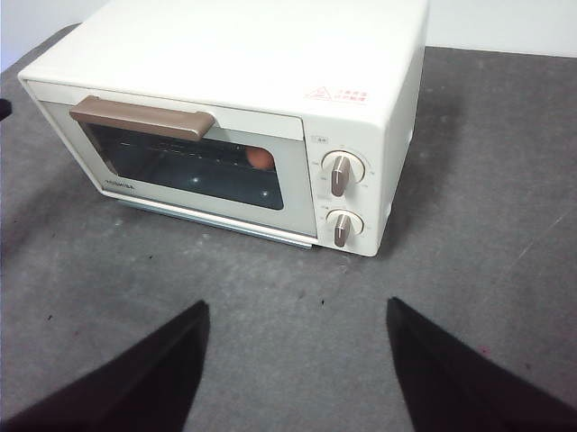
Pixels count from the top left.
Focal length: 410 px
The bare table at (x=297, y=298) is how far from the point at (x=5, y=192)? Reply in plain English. Roughly 47.0 centimetres in a straight line.
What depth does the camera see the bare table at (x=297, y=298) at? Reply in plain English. Maybe 43.5 centimetres.
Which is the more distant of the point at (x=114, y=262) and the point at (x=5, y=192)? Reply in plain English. I think the point at (x=5, y=192).
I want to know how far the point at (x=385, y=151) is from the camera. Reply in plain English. I'd estimate 31.2 centimetres.
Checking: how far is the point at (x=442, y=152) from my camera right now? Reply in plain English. It's about 54.9 centimetres away.
